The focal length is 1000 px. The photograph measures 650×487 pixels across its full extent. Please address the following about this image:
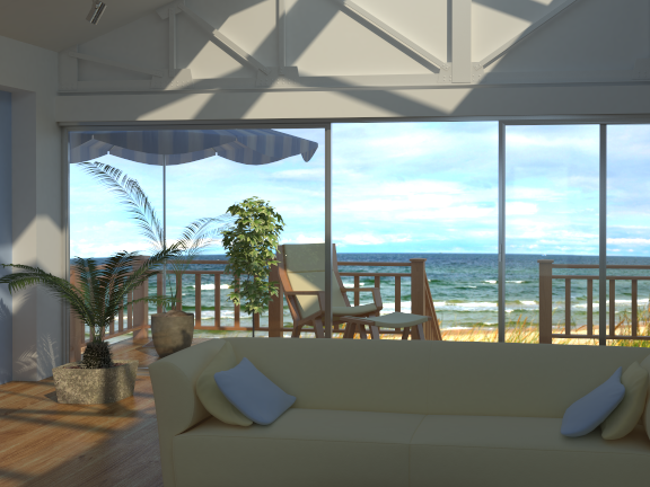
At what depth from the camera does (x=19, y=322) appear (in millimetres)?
7796

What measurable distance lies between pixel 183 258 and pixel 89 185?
3.19 feet

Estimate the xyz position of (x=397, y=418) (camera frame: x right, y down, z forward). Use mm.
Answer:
(345, 827, 4740)

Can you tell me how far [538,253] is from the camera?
7.26 m

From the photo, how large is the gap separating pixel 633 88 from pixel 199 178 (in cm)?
335

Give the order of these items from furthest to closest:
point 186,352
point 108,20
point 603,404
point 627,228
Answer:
point 108,20 → point 627,228 → point 186,352 → point 603,404

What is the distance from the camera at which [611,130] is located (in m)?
7.10

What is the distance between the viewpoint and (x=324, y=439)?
444 centimetres

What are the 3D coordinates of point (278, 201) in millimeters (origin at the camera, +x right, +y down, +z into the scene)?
(-358, -328, 7739)

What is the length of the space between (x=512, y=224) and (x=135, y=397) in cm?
296

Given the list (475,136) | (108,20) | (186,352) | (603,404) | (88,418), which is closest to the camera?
(603,404)

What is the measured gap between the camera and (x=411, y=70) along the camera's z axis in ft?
24.4

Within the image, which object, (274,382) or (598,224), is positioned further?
(598,224)

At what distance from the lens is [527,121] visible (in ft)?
23.7

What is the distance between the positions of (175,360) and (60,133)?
12.9 feet

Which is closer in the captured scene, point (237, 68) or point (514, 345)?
point (514, 345)

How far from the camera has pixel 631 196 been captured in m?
7.09

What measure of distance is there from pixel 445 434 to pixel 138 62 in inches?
182

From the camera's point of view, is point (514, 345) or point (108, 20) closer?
point (514, 345)

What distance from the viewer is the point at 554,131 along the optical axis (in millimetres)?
7193

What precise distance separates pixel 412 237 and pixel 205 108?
6730 millimetres

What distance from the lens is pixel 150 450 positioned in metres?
5.62

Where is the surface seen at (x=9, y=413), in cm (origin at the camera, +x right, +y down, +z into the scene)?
(-204, 110, 664)
